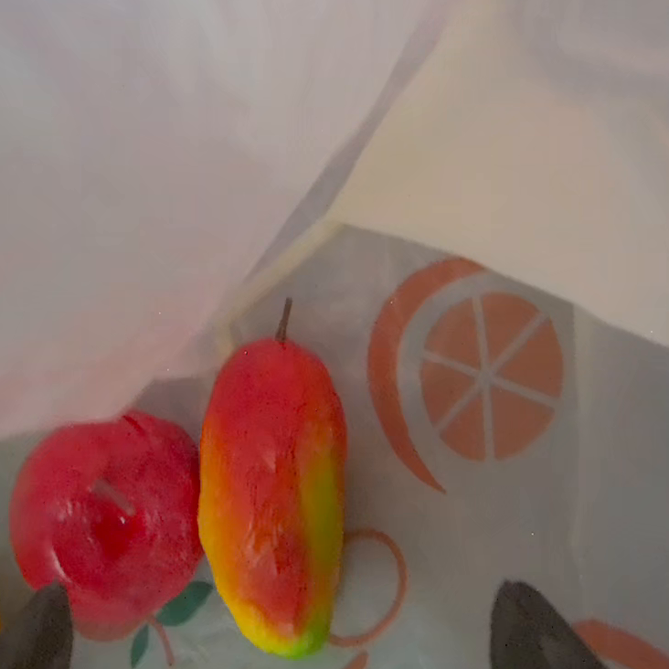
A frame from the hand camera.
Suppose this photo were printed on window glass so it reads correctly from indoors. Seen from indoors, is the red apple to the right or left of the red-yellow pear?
Left.
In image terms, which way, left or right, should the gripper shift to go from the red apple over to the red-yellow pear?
Right.
